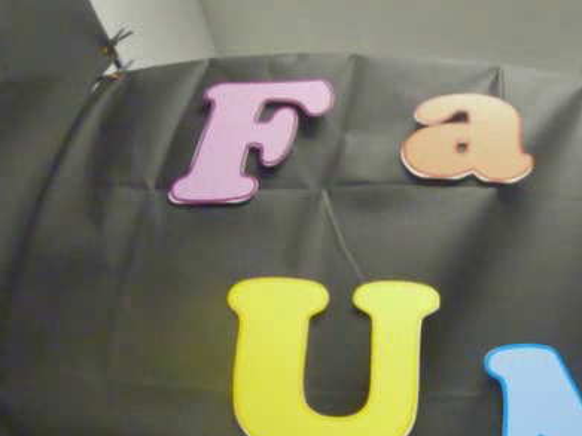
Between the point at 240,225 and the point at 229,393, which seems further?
the point at 240,225

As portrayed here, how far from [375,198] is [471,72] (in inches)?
17.99

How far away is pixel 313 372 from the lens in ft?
2.431

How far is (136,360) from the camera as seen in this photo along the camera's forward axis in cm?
78.9

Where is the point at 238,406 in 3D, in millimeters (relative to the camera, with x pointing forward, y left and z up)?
(717, 102, -325)

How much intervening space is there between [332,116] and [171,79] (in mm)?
468

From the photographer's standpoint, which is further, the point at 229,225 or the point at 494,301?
the point at 229,225

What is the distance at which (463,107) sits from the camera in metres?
0.972

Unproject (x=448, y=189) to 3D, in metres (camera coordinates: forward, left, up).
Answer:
(0.873, -0.293, 0.065)

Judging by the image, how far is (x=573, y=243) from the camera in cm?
77.4

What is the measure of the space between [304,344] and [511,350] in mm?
349

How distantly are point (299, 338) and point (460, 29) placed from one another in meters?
2.102

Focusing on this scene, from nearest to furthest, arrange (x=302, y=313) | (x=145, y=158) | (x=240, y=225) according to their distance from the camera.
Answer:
(x=302, y=313)
(x=240, y=225)
(x=145, y=158)

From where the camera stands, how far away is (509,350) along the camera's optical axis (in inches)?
27.36

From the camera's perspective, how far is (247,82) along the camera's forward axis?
111.4 cm

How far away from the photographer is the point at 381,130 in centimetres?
97.8

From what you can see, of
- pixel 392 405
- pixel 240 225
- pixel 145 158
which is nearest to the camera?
pixel 392 405

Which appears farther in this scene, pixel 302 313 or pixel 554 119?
pixel 554 119

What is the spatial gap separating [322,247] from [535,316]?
404 mm

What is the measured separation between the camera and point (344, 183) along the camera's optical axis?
3.023 feet

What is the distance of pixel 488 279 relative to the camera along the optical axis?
2.536 ft

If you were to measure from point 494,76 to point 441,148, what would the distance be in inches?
11.74

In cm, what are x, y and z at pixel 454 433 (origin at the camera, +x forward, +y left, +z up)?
(64.5, -24.2, -38.6)
